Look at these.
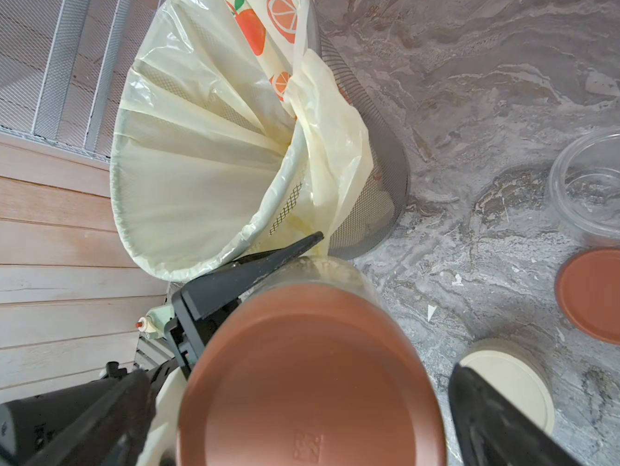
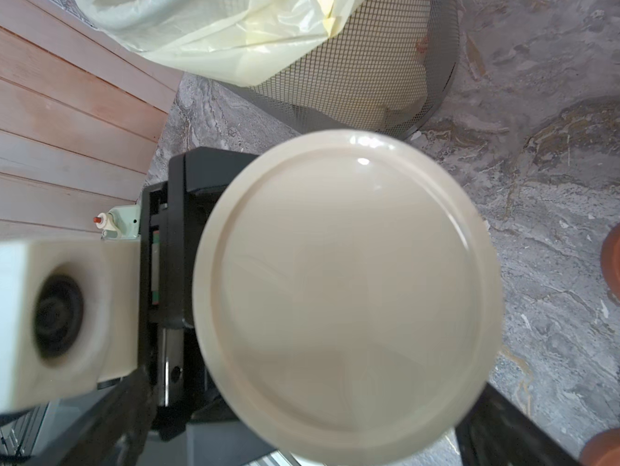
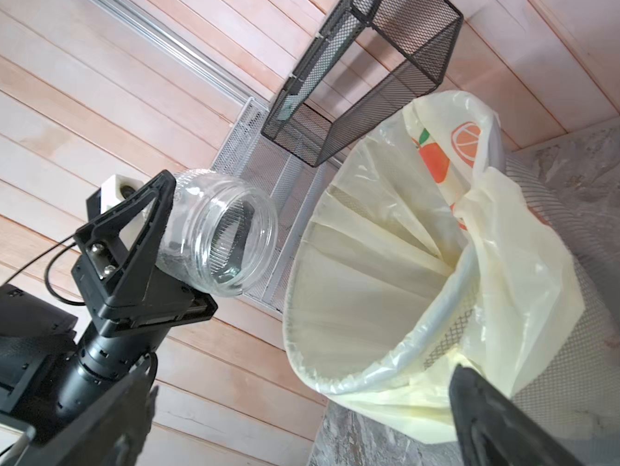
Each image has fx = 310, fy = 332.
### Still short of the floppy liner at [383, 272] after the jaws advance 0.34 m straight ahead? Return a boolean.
False

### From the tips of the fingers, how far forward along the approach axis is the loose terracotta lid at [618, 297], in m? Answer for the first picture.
Roughly 0.163 m

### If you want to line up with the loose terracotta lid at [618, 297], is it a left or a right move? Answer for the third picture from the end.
Right

